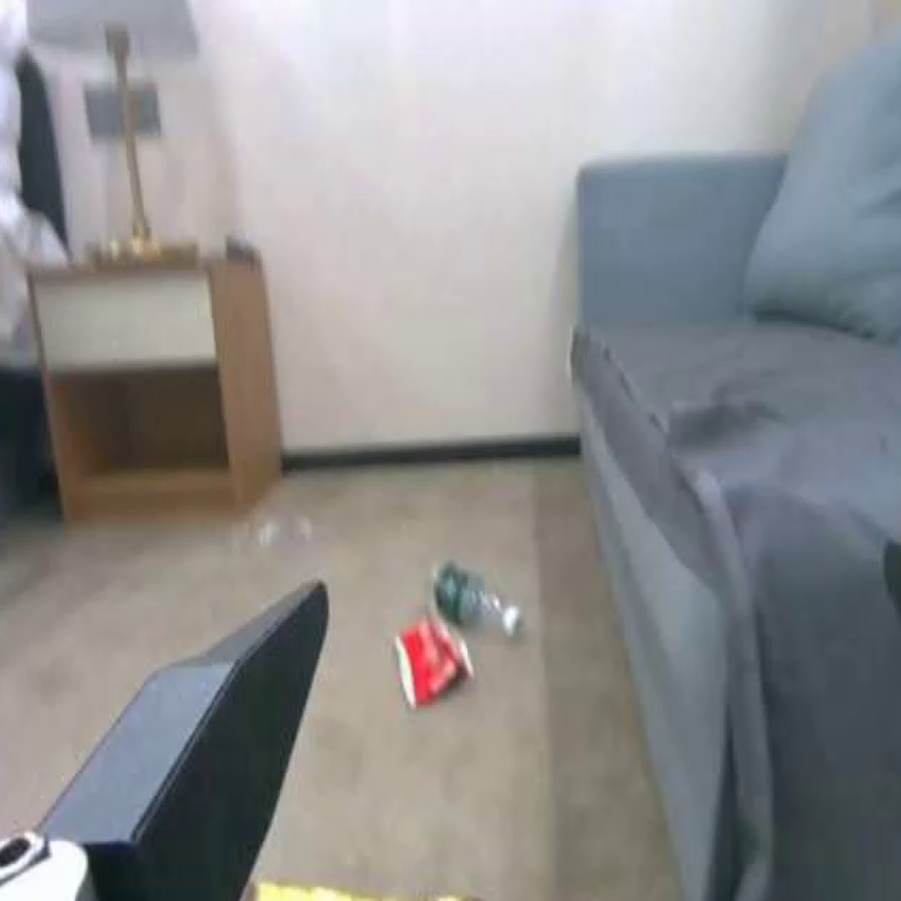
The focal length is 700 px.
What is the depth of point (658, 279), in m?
1.681
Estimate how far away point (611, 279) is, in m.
1.689
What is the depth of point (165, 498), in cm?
160.7
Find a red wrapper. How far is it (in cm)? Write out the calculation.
Pixel: (432, 658)
Edges: (401, 677), (458, 639)
Apparent span = √((458 − 401)² + (677 − 639)²) = 69 px
Real span ≈ 8.9 cm
Distance from the camera = focal length × real span / apparent span = 700 × 8.9 / 69 = 90.3 cm
